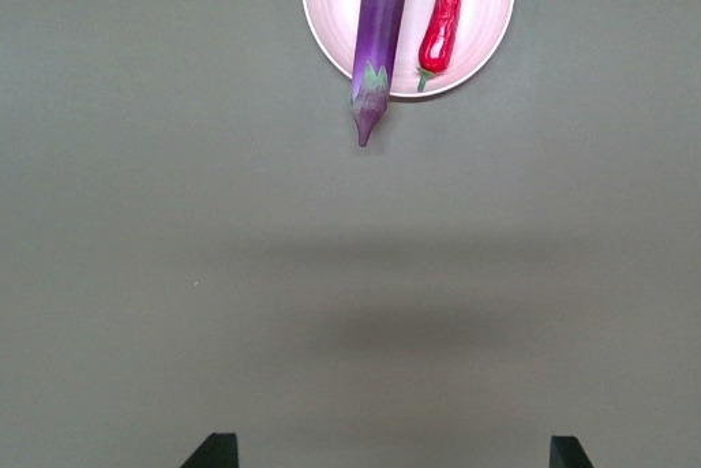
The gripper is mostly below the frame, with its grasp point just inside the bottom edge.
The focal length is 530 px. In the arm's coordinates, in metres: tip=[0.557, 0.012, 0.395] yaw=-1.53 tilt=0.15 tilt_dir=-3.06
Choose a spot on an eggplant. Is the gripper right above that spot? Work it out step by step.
Eggplant: at (381, 32)
Where the gripper would land: (416, 217)
Offset right in the image ≈ -0.025 m
Offset up in the image ≈ 0.174 m
Image right, in the arm's axes = (cos(yaw), sin(yaw)) = (cos(-1.53), sin(-1.53)) = (0.041, -0.999)
Image up, in the arm's axes = (-sin(yaw), cos(yaw)) = (0.999, 0.041)
Move = offset right · image right + offset up · image up = -0.025 · (0.041, -0.999) + 0.174 · (0.999, 0.041) = (0.173, 0.032) m
Goal = tip + move = (0.557, 0.012) + (0.173, 0.032) = (0.730, 0.044) m
Length of the move = √(0.173² + 0.032²) = 0.176 m
Lined up (within 0.02 m)? 0.176 ≥ 0.02, so no
